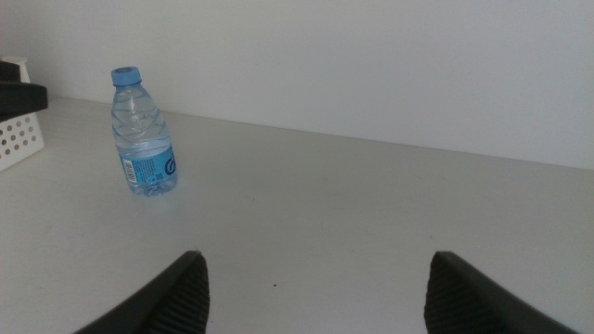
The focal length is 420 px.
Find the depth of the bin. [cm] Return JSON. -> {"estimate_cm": 65.0}
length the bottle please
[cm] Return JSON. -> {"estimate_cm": 16.6}
